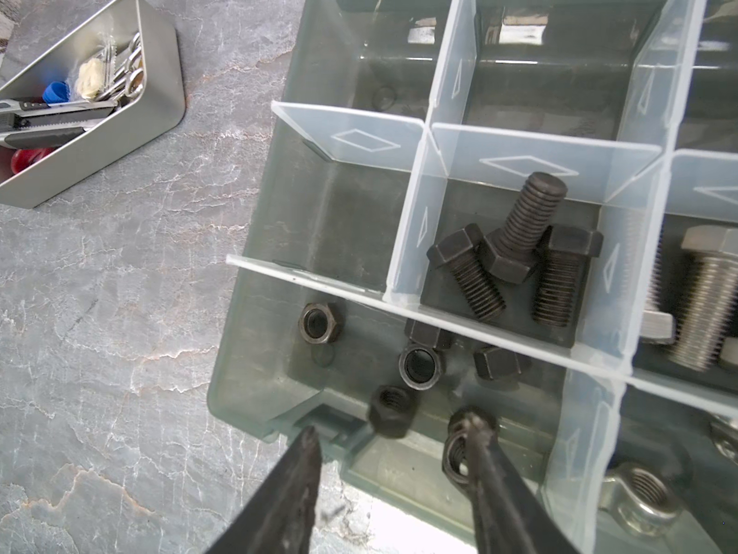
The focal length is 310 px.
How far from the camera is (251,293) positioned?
0.156m

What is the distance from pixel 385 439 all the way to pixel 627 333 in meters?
0.120

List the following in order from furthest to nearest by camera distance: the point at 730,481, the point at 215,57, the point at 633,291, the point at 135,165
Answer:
the point at 135,165 → the point at 215,57 → the point at 730,481 → the point at 633,291

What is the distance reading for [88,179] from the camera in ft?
0.911

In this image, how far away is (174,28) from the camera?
0.248 metres

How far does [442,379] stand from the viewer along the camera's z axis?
0.511 ft

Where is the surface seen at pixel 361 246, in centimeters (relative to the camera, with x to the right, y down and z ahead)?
(-0.3, -1.6, 17.7)

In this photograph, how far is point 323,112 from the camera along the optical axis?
12.9 cm

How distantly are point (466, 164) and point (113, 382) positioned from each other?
11.02 inches

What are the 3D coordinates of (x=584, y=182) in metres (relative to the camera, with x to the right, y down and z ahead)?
(0.084, -0.035, 0.115)

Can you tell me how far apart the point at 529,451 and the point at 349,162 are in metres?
0.163

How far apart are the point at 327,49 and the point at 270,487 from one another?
0.171 metres

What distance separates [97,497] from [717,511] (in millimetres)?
354

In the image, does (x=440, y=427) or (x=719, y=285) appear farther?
(x=440, y=427)

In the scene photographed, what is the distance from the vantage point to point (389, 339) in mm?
167

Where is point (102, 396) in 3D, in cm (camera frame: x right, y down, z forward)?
(-19.4, 8.2, 24.8)

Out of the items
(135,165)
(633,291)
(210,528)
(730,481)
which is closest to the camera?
(633,291)

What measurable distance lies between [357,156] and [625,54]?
127 millimetres

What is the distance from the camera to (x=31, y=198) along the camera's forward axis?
0.941 feet

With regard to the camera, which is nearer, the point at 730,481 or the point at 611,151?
the point at 611,151

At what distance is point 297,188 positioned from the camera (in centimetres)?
16.5

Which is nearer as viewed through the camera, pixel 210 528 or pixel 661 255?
pixel 661 255

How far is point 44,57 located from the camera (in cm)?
27.0
